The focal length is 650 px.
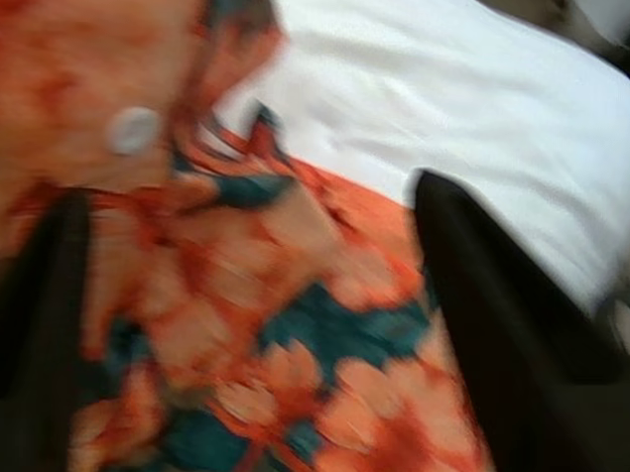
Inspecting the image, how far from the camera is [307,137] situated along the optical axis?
0.44 m

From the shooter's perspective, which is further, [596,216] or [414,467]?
[596,216]

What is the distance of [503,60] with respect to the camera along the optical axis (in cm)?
52.5

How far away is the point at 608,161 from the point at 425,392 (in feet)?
0.84

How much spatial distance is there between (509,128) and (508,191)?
56 mm

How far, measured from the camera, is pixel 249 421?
13.50 inches

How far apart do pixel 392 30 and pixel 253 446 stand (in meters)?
0.34

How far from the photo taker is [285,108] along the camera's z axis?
0.45 m

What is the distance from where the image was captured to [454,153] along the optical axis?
47.1cm

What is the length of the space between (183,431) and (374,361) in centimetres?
11.9

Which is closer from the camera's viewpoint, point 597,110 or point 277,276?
point 277,276

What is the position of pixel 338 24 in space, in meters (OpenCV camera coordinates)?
(0.015, -0.163, 0.498)

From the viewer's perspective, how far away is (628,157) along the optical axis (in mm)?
552

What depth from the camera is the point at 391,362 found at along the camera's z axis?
387mm

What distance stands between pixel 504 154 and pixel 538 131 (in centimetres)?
3.9

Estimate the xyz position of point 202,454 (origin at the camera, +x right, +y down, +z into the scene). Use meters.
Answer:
(-0.060, 0.115, 0.330)

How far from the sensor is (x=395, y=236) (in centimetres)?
40.9

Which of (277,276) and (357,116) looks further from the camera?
(357,116)

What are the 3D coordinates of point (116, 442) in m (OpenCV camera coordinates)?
(-0.100, 0.104, 0.308)

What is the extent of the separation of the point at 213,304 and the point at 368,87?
0.22m

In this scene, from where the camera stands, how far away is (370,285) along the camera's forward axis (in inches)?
15.48
